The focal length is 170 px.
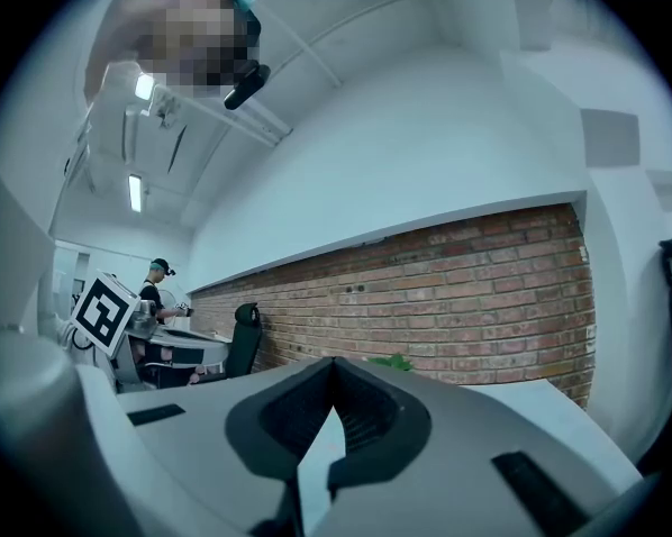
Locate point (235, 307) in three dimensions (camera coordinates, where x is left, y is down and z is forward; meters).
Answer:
(1.070, 0.406, 1.637)

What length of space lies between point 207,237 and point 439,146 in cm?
311.8

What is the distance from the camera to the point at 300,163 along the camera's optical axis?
1.16 metres

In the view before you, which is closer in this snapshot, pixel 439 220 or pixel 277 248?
pixel 439 220

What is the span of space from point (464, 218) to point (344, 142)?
831 millimetres

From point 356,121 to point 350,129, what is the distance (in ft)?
0.24

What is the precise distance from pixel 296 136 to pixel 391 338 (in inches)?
69.22

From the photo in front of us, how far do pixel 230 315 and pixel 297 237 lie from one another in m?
1.35

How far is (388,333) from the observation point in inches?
28.36

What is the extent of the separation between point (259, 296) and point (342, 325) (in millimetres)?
866

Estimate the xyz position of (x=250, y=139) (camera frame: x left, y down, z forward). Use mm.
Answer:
(1047, -1564, 1665)

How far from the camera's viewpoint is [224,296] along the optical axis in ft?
6.14

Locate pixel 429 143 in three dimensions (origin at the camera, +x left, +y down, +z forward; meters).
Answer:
(-0.418, -0.570, 0.608)

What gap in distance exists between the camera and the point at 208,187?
2.33 m

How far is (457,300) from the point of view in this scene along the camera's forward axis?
0.58m

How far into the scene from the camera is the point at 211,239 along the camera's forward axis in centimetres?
215.7

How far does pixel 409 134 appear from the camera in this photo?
2.208 feet

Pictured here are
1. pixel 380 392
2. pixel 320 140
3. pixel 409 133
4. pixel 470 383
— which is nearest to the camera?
pixel 380 392

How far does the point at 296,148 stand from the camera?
1.25 m

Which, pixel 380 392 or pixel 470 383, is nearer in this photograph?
pixel 380 392

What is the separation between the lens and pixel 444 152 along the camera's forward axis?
566 mm

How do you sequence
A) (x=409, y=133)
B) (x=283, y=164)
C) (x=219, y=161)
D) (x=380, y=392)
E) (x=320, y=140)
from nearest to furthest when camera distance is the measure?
(x=380, y=392), (x=409, y=133), (x=320, y=140), (x=283, y=164), (x=219, y=161)
